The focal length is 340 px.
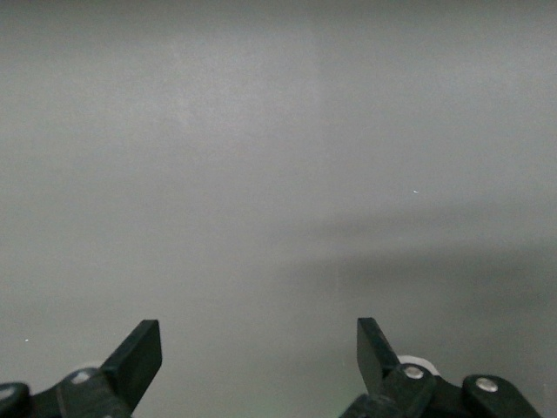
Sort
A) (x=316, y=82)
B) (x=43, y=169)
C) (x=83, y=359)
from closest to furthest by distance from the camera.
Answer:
(x=316, y=82) < (x=43, y=169) < (x=83, y=359)

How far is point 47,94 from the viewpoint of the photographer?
0.521m

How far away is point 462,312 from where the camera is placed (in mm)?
574

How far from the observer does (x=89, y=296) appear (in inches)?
23.05

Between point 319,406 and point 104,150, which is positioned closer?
point 104,150

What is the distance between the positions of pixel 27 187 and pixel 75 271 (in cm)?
15.8

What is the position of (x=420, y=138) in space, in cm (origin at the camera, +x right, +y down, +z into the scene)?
(21.6, -11.4, 52.1)

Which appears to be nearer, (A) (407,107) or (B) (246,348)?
(A) (407,107)

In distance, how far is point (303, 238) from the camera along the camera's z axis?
556 millimetres

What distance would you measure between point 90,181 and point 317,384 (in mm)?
525

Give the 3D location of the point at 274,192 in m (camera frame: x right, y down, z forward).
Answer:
(-0.011, -0.032, 0.543)

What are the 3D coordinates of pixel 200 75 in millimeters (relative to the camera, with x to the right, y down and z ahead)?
(-123, -209, 511)

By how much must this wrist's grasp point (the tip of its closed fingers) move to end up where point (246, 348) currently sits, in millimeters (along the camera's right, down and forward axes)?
(-51, 179, 433)

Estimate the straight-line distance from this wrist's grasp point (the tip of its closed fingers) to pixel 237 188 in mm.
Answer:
397

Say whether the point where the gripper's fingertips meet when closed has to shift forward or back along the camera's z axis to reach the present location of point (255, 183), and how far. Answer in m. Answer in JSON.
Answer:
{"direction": "forward", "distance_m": 0.376}

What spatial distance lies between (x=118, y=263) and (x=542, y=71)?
28.82 inches

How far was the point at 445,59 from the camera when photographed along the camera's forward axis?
0.498m

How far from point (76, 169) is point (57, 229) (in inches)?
4.34

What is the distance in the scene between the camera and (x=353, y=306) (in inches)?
22.71

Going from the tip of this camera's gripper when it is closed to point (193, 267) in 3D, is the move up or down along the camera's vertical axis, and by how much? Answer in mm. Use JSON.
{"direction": "down", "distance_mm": 31}

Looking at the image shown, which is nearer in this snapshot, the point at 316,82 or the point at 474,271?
the point at 316,82

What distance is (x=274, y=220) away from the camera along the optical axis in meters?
0.551

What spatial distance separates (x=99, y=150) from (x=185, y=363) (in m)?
0.397

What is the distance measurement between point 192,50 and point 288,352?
20.53 inches

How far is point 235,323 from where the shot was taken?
589 mm

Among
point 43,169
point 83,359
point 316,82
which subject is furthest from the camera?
point 83,359

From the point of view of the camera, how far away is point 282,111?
0.518 meters
